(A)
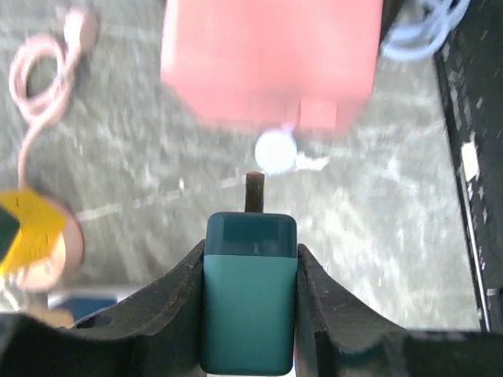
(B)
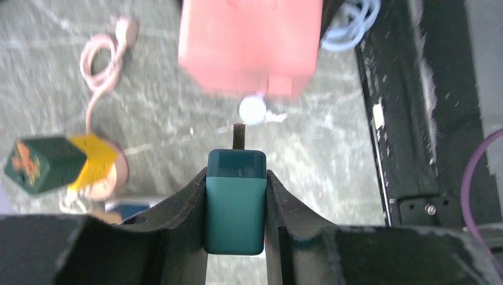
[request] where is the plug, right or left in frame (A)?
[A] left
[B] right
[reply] A
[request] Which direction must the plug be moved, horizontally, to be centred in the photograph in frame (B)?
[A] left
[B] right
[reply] B
